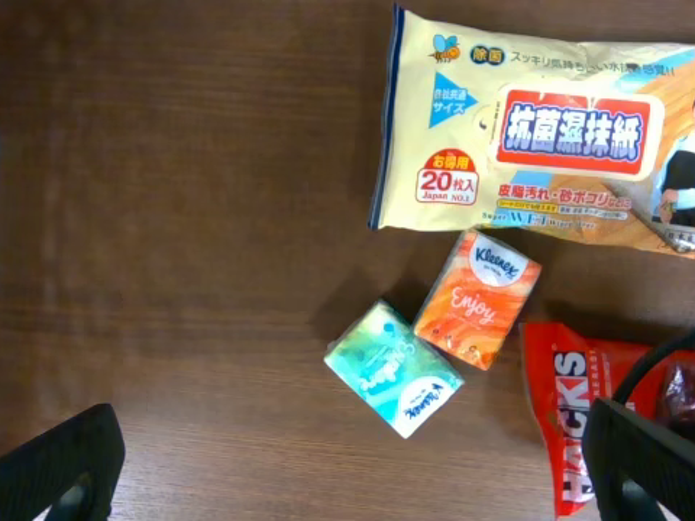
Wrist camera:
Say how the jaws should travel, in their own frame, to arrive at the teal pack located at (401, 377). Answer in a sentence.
Go 1.1 inches right, 4.8 inches down and 6.3 inches forward.

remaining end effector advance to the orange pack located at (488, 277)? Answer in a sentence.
It's 7.3 inches.

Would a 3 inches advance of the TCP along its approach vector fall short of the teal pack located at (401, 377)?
Yes.

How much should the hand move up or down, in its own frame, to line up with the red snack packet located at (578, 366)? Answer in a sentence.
Shift 4.0 inches down.

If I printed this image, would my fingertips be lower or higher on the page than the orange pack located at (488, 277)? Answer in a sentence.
The fingertips are lower in the image.

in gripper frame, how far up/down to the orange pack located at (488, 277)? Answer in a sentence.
Go 2.5 inches down.

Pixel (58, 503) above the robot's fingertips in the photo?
No.

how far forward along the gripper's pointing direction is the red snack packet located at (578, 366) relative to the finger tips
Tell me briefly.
Close to 5.7 inches.

